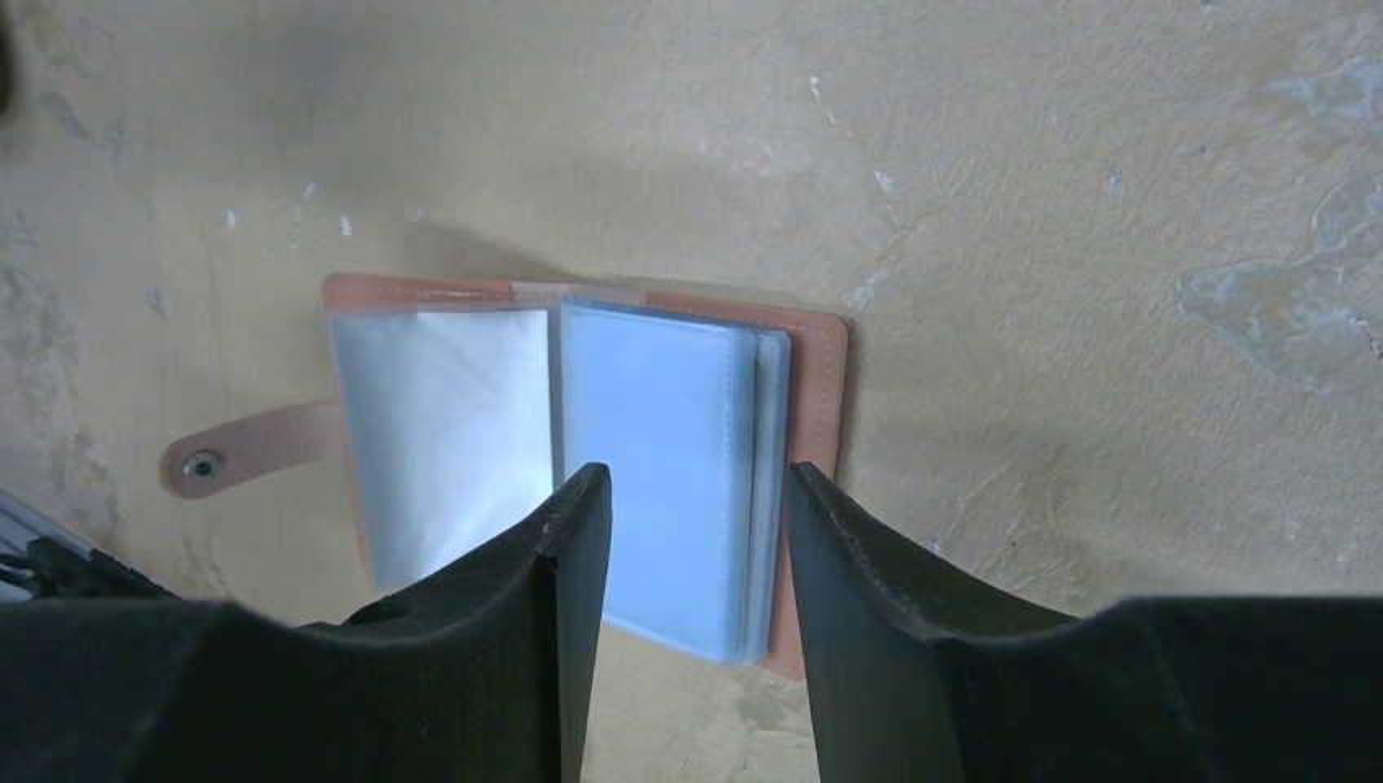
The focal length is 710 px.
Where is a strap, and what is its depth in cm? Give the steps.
Position in the image: (281, 439)
Opposite edges: (242, 418), (260, 475)
Size in pixels = sqrt((260 - 242)**2 + (475 - 418)**2) = 60 px
Physical size ~ 1.9 cm
Depth = focal length * physical size / size in pixels = 710 * 1.9 / 60 = 22.5 cm
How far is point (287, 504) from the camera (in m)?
0.320
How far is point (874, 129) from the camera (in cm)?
15.8
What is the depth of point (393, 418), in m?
0.201
